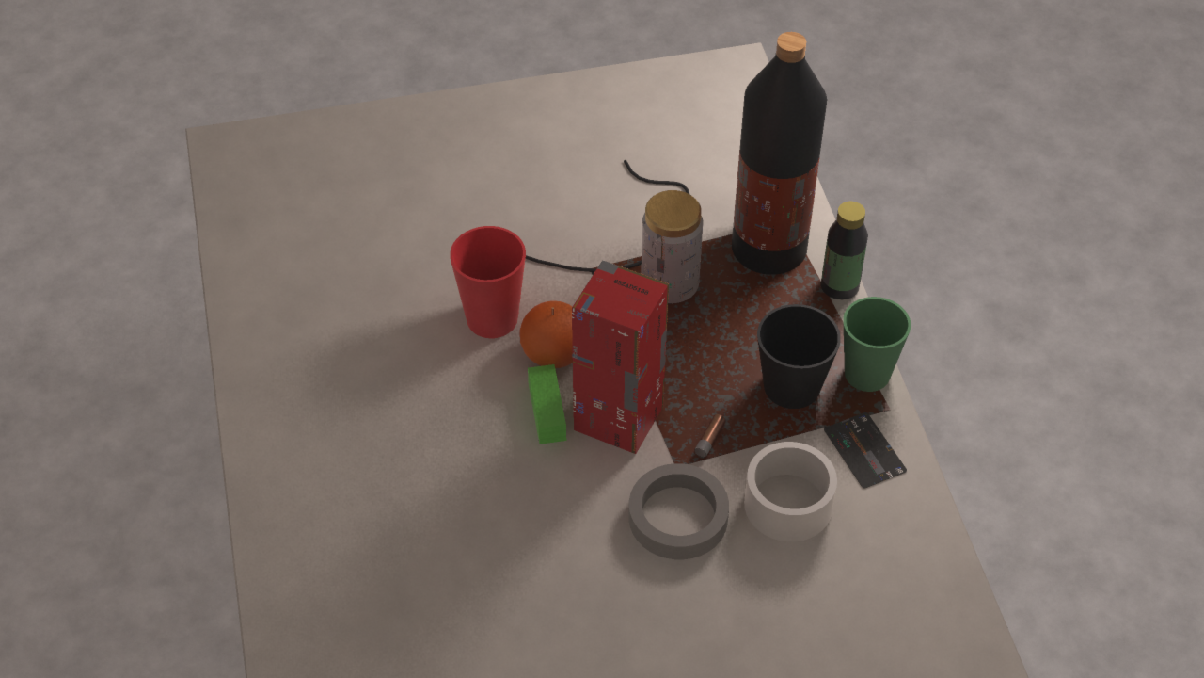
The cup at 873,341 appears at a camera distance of 197cm.
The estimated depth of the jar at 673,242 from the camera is 195cm.
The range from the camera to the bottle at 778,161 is 192cm.
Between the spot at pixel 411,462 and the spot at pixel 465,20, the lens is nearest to the spot at pixel 411,462.
